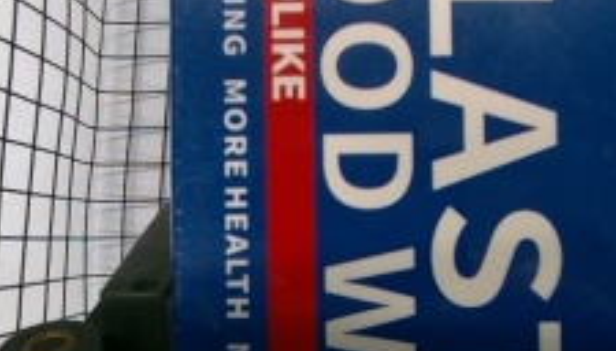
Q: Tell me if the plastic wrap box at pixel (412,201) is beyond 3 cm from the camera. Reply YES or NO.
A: YES
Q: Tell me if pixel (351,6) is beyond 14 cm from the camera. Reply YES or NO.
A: NO
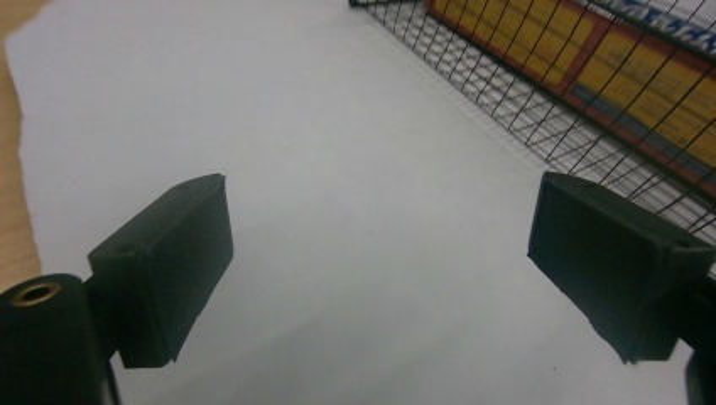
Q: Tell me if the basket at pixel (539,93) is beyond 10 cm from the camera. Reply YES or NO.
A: YES
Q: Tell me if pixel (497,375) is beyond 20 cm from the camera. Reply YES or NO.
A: NO
